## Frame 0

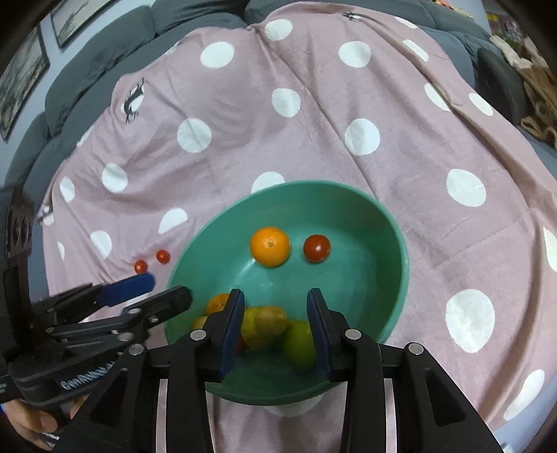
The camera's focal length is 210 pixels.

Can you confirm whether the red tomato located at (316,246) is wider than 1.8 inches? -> no
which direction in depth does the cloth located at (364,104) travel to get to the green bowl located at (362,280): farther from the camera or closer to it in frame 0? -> closer
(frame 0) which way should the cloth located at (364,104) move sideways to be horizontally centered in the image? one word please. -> left
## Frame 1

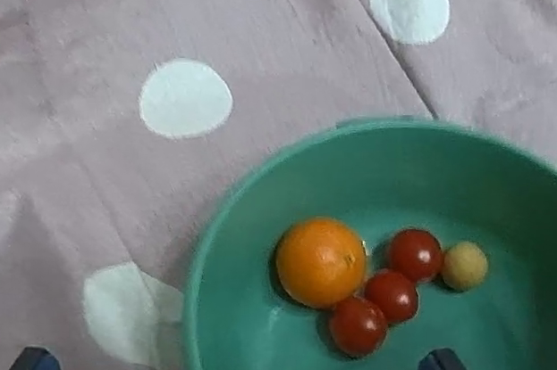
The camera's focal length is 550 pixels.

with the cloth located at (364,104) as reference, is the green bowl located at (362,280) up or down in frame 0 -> down
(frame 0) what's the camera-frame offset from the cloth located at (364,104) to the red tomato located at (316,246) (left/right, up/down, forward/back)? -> 4.4 inches left; 9.6 inches down; 3.1 inches back
